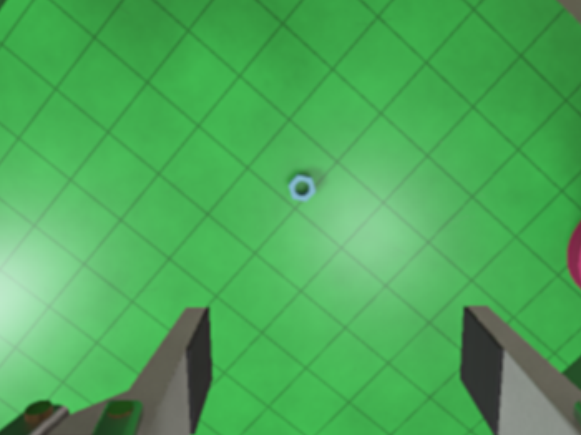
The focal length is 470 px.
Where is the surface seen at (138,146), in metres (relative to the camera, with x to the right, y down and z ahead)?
(-0.122, -0.057, 0.372)

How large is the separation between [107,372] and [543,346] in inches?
15.18

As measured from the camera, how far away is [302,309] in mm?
406

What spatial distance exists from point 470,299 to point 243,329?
0.648 ft

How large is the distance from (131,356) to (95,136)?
19.3 centimetres

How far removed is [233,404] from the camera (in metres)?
0.43

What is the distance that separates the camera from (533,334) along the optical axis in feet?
1.35

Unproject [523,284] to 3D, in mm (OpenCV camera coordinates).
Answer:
(198, 57, 400)

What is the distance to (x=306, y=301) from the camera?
40.5 centimetres

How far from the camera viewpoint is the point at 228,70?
1.171 ft

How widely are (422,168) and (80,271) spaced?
0.30 m

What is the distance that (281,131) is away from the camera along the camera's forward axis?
36.9 centimetres

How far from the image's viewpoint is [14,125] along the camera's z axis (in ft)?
1.21

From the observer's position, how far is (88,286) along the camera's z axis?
0.40 m

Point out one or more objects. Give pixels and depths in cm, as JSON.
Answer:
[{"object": "nut", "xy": [297, 195], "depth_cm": 37.1}]
